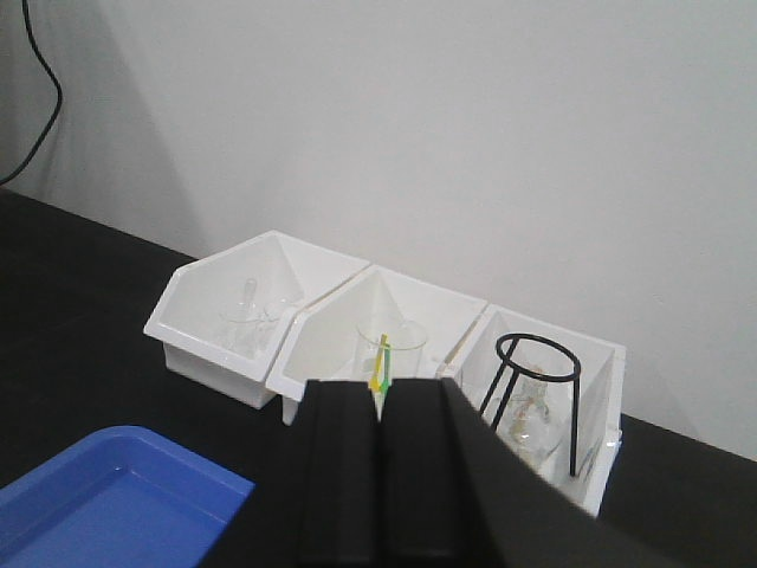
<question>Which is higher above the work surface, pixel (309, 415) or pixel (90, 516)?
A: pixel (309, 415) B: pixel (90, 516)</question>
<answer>A</answer>
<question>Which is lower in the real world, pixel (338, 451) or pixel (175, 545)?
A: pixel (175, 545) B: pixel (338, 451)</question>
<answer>A</answer>
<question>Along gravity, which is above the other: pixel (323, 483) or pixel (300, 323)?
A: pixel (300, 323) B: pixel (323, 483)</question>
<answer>B</answer>
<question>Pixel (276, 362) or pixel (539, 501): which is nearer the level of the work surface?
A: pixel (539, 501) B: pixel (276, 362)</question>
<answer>B</answer>
